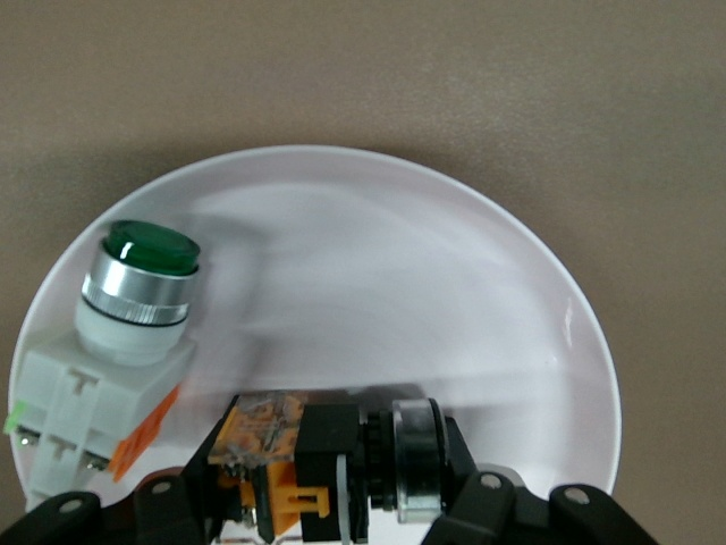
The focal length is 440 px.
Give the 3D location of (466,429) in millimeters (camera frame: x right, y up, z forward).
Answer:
(35, -53, 150)

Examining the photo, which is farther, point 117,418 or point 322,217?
point 322,217

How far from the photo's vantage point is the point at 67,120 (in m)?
0.13

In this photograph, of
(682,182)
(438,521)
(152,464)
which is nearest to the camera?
(438,521)

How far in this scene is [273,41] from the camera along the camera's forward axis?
0.406 ft

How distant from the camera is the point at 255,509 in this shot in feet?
0.39

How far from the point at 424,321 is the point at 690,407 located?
9.8cm

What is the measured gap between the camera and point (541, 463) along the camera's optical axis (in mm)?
150

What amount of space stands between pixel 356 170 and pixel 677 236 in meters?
0.10

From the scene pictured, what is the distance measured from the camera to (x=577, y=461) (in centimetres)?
14.4

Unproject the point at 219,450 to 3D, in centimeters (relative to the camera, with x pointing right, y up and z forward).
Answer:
(-4.1, -4.9, 12.1)

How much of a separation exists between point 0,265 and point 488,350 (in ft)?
0.53

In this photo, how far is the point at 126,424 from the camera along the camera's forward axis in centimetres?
11.1

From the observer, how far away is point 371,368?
0.15 meters

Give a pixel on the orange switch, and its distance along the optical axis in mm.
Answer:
[329, 459], 115 mm

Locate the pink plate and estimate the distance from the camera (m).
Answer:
(545,294), 0.132 m

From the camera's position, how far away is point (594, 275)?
0.456 feet

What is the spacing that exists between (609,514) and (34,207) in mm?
178

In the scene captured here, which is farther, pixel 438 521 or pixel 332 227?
pixel 332 227
